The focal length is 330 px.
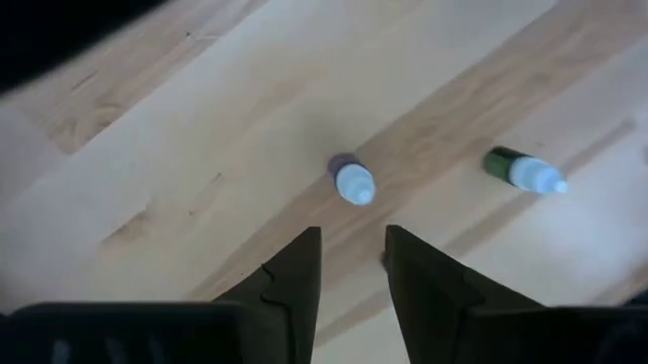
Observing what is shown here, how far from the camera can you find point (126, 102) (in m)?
0.161

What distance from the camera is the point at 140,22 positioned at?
15.1cm

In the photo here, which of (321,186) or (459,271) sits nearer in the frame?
(459,271)

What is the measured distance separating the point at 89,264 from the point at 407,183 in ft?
0.623

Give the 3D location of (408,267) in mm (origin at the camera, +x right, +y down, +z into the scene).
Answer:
(20, 20, 81)

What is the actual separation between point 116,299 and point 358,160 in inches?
6.56

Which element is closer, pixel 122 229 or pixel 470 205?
pixel 122 229

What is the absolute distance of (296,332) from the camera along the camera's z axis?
66mm

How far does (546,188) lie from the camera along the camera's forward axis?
0.162 metres

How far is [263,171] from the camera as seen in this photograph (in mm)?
182

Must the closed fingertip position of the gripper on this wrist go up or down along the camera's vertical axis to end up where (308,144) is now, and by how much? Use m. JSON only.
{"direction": "up", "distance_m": 0.042}

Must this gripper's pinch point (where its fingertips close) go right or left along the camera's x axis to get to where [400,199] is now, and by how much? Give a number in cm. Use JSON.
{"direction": "right", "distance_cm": 3.5}

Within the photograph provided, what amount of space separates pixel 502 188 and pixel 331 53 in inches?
5.37

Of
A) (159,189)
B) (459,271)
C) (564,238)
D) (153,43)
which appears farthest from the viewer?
(564,238)

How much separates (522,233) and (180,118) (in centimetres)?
22.6

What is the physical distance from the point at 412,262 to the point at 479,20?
0.154 meters

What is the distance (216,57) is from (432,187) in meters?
0.141

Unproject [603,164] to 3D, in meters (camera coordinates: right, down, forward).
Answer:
(0.183, -0.014, 0.214)

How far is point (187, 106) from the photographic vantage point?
0.166 m

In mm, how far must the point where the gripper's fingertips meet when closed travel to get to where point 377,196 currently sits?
91

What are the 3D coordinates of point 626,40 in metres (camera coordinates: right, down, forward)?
(0.174, -0.084, 0.188)

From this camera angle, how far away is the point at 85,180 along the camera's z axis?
170 millimetres

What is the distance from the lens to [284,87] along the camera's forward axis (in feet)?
0.555

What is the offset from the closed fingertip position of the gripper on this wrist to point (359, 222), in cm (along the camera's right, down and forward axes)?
(1.1, 0.4, 9.2)

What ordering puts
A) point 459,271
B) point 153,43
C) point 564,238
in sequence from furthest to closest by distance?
point 564,238
point 153,43
point 459,271

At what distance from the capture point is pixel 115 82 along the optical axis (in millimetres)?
157

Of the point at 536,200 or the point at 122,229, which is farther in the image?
the point at 536,200
